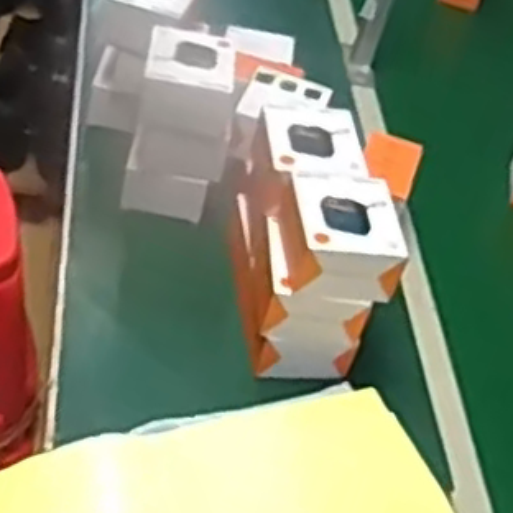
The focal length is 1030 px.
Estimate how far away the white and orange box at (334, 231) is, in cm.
98.8
